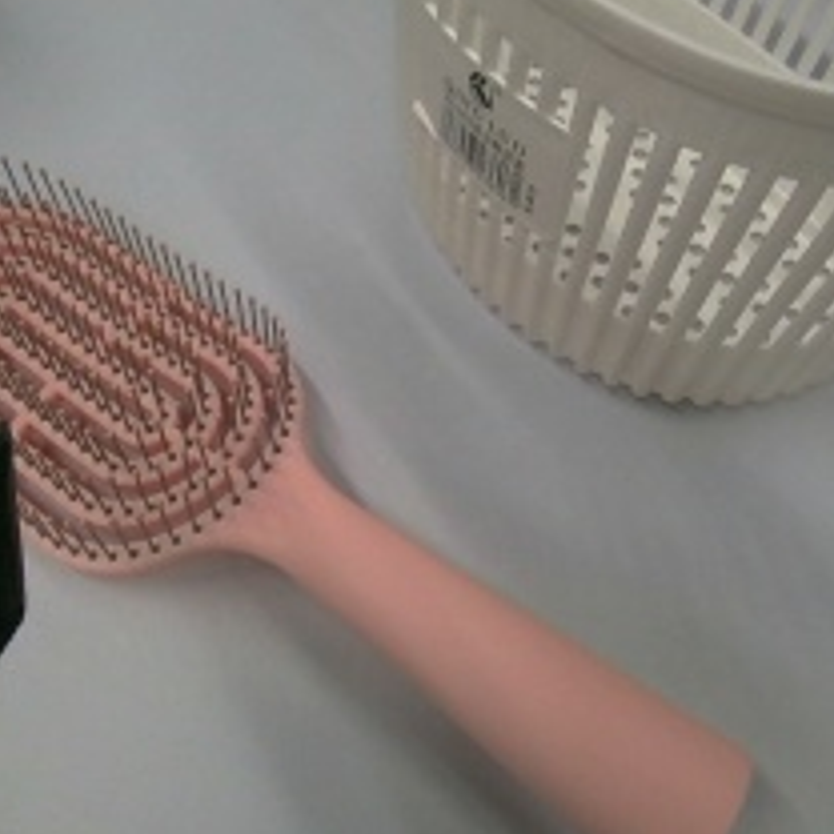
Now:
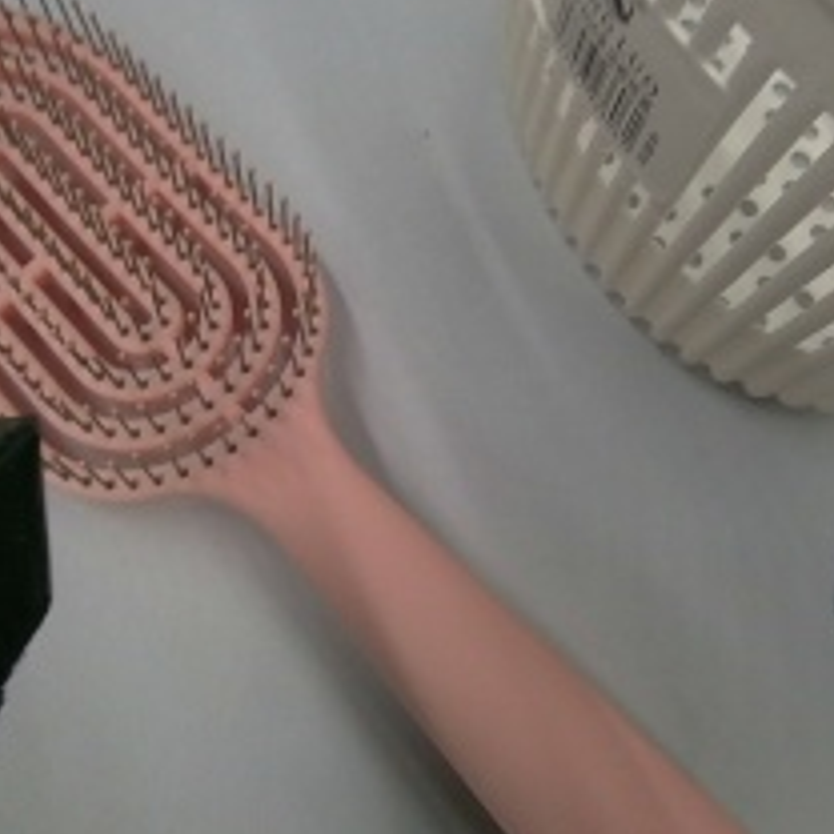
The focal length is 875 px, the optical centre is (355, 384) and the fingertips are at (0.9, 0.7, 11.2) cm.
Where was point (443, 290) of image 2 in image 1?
[395, 364]
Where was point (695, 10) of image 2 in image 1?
[534, 88]
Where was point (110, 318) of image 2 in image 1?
[117, 420]
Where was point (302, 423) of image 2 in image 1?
[294, 469]
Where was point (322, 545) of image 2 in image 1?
[324, 567]
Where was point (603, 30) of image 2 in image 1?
[476, 120]
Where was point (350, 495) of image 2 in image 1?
[345, 518]
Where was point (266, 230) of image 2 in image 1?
[240, 335]
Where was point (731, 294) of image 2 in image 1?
[622, 307]
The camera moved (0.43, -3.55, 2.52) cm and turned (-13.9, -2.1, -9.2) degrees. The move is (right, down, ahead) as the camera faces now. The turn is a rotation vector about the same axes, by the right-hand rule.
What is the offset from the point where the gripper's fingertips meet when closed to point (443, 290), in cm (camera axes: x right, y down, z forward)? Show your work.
Same point in image 1: (395, 364)
Lens distortion: small
With the camera's turn undone = (395, 364) rotated by (13.9, 2.1, 9.2) degrees = (449, 156)
Disparity in y = 156 - 290 = -134 px
Pixels from centre = 156 - 384 = -228 px
Depth = (focal length · move down - pixels from centre · move ahead) / disparity = (875 · (-3.55) - (-228) · 2.52) / (-134) = (-3106.25 - (-574.56)) / (-134) = -2531.69 / (-134) = 18.9 cm
Right of the camera = (x - centre x) · depth / focal length = (443 - 355) · 18.9 / 875 = 1.9 cm
Down from the camera = (y - centre y) · depth / focal length = (290 - 384) · 18.9 / 875 = -2.0 cm
Offset = (right, down, depth) - fingertips = (1.9, -2.0, 18.9) - (0.9, 0.7, 11.2) = (1.0, -2.7, 7.7) cm
Between the fingers? no
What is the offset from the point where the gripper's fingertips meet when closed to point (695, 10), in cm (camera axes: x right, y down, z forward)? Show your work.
Same point in image 1: (534, 88)
Lens distortion: small
With the camera's turn undone = (534, 88) rotated by (13.9, 2.1, 9.2) degrees = (661, -137)
Disparity in y = -137 - 10 = -147 px
Pixels from centre = -137 - 384 = -521 px
Depth = (focal length · move down - pixels from centre · move ahead) / disparity = (875 · (-3.55) - (-521) · 2.52) / (-147) = (-3106.25 - (-1312.92)) / (-147) = -1793.33 / (-147) = 12.2 cm
Right of the camera = (x - centre x) · depth / focal length = (695 - 355) · 12.2 / 875 = 4.7 cm
Down from the camera = (y - centre y) · depth / focal length = (10 - 384) · 12.2 / 875 = -5.2 cm
Offset = (right, down, depth) - fingertips = (4.7, -5.2, 12.2) - (0.9, 0.7, 11.2) = (3.8, -5.9, 1.0) cm
Between the fingers? no
